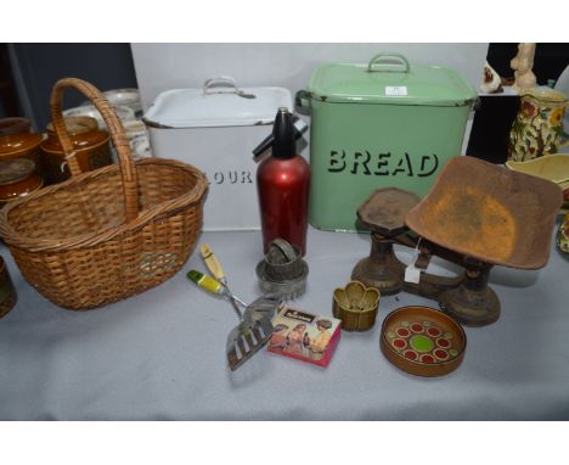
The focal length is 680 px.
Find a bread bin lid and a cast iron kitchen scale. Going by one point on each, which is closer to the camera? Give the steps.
Bread bin lid: pixel (390, 83), depth ≈ 131.1 cm
Cast iron kitchen scale: pixel (458, 235), depth ≈ 117.7 cm
Comparison: 117.7 < 131.1
Closer: cast iron kitchen scale
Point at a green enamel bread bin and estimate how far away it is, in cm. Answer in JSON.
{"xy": [379, 132], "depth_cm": 130.4}
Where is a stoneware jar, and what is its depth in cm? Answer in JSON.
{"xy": [82, 145], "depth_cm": 134.1}
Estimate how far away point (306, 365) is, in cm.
111.7
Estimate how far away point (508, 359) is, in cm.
112.2
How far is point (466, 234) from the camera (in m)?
1.179
